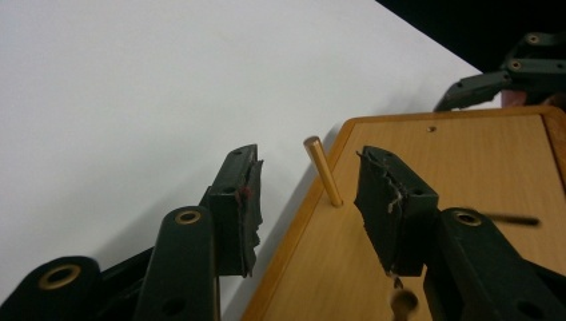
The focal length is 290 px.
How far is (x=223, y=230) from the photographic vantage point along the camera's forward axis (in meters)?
0.07

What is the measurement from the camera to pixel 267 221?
0.16 meters

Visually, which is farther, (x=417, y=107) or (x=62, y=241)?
(x=417, y=107)

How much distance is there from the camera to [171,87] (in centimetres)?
19.2

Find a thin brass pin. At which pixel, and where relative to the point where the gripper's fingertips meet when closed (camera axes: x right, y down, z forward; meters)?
[323,171], offset (0.009, -0.001, 0.024)

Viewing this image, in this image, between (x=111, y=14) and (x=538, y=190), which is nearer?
(x=538, y=190)

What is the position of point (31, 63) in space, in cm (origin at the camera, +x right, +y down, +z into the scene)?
(-14.4, -5.5, 16.5)

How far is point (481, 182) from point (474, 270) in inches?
4.16

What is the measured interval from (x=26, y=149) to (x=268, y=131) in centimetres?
13.1

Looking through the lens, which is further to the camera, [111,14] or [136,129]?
[111,14]

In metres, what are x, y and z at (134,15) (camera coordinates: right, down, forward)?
(-0.113, -0.110, 0.219)

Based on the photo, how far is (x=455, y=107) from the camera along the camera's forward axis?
0.598ft

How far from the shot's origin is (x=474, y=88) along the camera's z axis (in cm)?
16.9

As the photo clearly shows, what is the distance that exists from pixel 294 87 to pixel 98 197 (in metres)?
0.16

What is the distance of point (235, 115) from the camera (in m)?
0.20

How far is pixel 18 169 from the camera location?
132 millimetres

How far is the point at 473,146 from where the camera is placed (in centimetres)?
15.4

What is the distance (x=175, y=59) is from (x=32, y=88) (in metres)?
0.09
